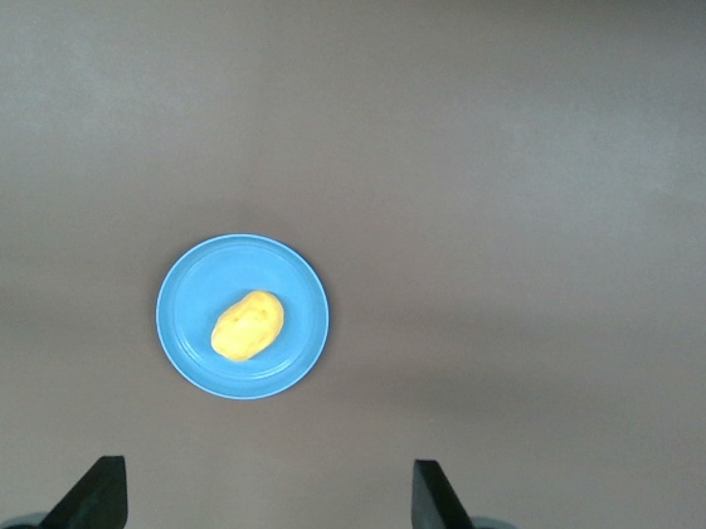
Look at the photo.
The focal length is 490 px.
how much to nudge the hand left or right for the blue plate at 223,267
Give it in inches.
left by 3.2in
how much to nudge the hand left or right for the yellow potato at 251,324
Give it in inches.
left by 1.9in
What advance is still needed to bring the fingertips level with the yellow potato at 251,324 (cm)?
37.8cm
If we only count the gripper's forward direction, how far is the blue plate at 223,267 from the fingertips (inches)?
16.2in
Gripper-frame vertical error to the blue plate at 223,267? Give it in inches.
up by 1.6in
